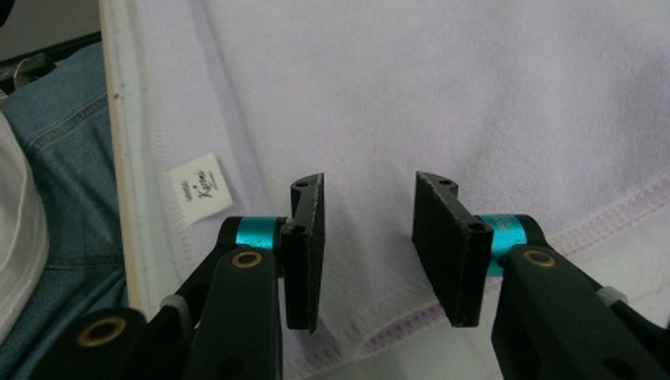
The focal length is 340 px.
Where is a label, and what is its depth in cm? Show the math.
Position in the image: (199, 189)
Endpoints: (176, 197), (224, 179)
Size in the image = sqrt((224 - 176)^2 + (197 - 179)^2) = 51 px
True size: about 2.3 cm
Distance = focal length * true size / size in the image = 340 * 2.3 / 51 = 15.3 cm
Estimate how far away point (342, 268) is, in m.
0.121
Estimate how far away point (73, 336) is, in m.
0.052
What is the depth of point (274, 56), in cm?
18.4
